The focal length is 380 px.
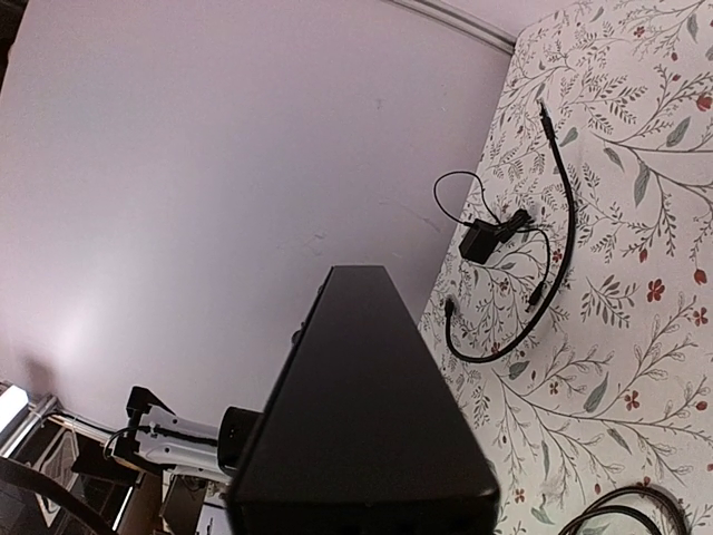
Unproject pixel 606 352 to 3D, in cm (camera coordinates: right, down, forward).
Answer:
(19.2, 6.7, 24.5)

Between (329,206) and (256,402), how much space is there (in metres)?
0.423

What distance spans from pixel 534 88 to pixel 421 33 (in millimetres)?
229

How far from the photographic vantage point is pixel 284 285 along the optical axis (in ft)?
2.164

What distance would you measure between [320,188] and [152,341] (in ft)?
1.446

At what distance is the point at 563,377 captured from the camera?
284 millimetres

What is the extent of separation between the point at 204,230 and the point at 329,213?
217 millimetres

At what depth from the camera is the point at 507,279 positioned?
0.416m

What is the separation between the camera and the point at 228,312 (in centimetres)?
66.2

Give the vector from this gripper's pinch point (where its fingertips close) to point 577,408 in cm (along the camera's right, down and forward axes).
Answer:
(17.5, 6.2, 16.2)

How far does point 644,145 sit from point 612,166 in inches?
1.60

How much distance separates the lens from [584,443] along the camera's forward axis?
9.26 inches

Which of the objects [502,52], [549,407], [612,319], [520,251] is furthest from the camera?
[502,52]

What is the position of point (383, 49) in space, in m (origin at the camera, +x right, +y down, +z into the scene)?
(0.042, -0.356, 0.558)

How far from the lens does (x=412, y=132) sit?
60.5cm

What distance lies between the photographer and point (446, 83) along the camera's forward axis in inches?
23.03

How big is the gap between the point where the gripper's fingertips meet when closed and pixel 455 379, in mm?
401

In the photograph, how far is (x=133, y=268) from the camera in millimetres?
615

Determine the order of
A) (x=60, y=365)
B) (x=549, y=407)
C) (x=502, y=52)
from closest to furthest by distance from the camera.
(x=549, y=407)
(x=502, y=52)
(x=60, y=365)

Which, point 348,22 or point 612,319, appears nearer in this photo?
point 612,319

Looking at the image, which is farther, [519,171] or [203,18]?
[203,18]

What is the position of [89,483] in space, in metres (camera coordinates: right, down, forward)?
(-3.906, 3.162, 3.935)

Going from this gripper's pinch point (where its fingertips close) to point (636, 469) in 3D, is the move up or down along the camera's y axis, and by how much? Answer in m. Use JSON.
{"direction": "down", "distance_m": 0.083}

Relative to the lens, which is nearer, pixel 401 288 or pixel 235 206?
pixel 235 206

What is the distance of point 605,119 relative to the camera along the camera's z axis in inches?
11.71

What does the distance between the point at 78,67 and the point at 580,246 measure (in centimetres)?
80.3

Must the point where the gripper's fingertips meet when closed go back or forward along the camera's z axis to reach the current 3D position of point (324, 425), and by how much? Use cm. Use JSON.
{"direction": "back", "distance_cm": 3.7}
